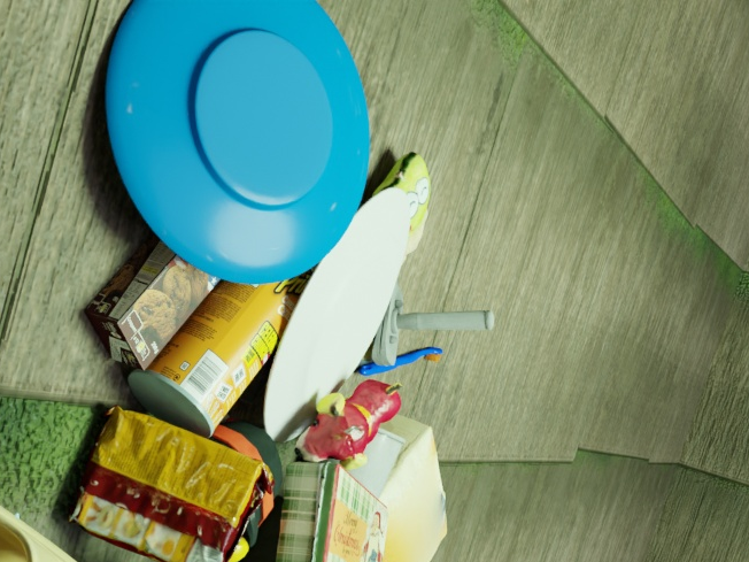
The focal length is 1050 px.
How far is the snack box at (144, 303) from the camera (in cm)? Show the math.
Edges: (190, 264), (110, 357)
True size ≈ 8.9 cm
Size in pixels = sqrt((190 - 110)^2 + (357 - 264)^2) = 123 px
Depth = focal length * true size / size in pixels = 1050 * 8.9 / 123 = 76.0 cm
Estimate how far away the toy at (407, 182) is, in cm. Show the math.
Edges: (410, 152), (410, 254)
True size ≈ 9.9 cm
Size in pixels = 254 - 152 = 102 px
Depth = focal length * true size / size in pixels = 1050 * 9.9 / 102 = 101.9 cm
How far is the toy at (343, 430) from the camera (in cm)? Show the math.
Edges: (375, 379), (318, 461)
True size ≈ 8.9 cm
Size in pixels = sqrt((375 - 318)^2 + (461 - 379)^2) = 100 px
Depth = focal length * true size / size in pixels = 1050 * 8.9 / 100 = 93.5 cm
